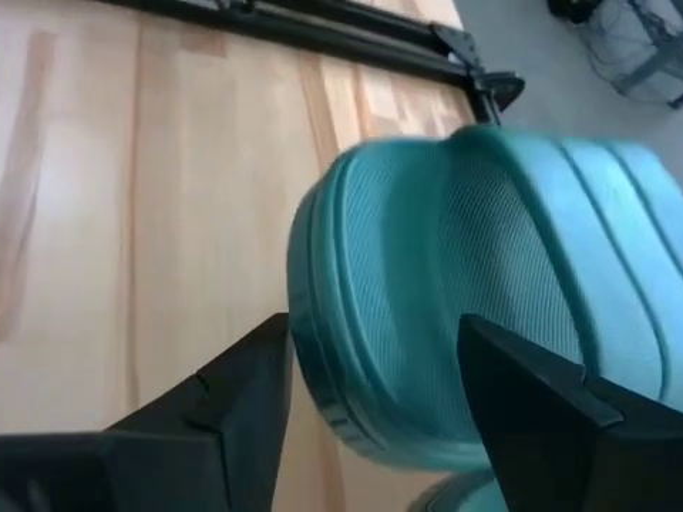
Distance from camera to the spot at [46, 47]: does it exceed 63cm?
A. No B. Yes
A.
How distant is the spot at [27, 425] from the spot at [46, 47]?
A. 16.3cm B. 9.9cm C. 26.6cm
C.
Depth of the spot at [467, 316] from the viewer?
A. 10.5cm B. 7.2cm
A.
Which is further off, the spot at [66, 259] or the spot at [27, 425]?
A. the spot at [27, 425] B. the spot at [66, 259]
B.
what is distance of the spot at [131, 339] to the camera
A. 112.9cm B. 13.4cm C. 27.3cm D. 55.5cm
C.
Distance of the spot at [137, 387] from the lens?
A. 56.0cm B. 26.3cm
B.
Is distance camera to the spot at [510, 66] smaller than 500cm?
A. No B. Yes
B.
